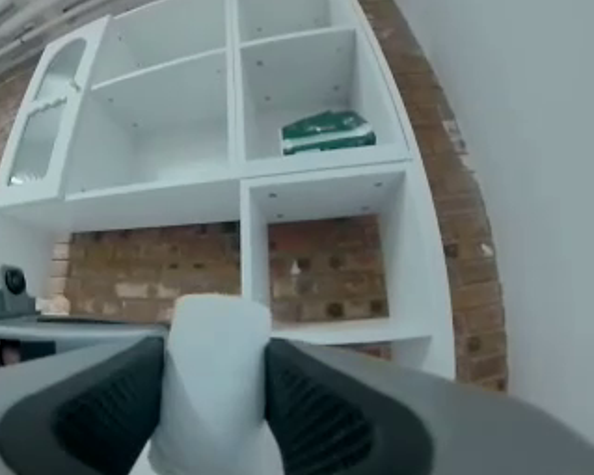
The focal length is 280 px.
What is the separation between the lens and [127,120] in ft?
2.30

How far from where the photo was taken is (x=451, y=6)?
25.92 inches

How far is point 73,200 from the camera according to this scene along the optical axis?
1.574 feet

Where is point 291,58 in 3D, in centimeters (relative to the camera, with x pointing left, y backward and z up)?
(-0.6, -59.7, 42.1)

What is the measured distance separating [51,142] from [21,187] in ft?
0.47

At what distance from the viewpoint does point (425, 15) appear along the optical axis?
2.657 ft

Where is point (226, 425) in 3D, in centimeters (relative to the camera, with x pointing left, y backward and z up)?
(2.3, -9.7, -7.2)

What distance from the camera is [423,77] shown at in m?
0.88

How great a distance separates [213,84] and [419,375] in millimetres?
747

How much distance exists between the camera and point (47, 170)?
0.49 meters

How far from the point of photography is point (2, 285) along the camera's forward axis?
0.12 m

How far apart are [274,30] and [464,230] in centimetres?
84.7

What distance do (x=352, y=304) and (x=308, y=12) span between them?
2.910 ft

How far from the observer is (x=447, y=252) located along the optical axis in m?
0.76

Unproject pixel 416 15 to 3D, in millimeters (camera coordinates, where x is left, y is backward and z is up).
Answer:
(-495, -869, 785)

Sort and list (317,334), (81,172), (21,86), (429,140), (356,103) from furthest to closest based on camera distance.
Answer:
(21,86), (429,140), (356,103), (81,172), (317,334)

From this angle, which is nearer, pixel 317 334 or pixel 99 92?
pixel 317 334

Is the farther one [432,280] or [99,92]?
[99,92]

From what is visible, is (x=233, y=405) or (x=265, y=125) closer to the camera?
(x=233, y=405)

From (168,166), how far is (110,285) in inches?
16.70

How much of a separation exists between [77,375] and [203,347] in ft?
0.16

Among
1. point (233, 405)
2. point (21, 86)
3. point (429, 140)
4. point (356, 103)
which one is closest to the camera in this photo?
point (233, 405)

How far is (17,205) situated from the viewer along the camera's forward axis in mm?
476
